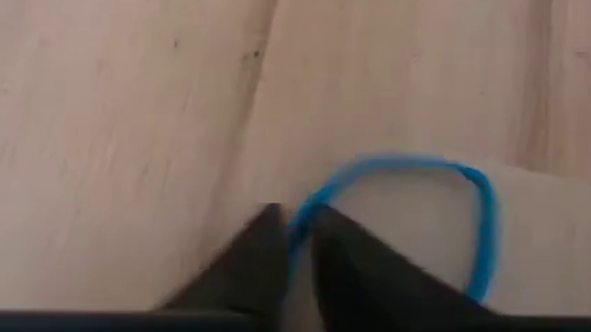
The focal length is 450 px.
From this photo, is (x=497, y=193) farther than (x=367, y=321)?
Yes

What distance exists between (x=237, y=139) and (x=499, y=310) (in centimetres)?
6.5

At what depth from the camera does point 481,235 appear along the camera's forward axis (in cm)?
9.9

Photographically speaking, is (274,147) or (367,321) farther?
(274,147)

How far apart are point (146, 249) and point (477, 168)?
73 mm

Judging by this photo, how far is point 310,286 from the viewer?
94 mm

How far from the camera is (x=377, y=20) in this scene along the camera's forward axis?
10.5cm

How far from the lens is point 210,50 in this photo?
0.329ft

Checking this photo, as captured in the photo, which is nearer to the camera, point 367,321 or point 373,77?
point 367,321

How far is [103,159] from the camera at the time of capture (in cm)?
9.5

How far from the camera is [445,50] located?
106 mm

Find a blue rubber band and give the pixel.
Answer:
[434, 218]

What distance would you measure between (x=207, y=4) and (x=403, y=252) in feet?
0.233

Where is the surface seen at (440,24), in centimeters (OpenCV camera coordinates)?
(3.4, -3.3, 10.7)

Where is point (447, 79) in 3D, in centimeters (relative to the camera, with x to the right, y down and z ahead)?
(3.4, -2.0, 10.4)

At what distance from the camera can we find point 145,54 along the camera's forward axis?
3.94 inches

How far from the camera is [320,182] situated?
98mm

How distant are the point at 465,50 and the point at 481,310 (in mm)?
65
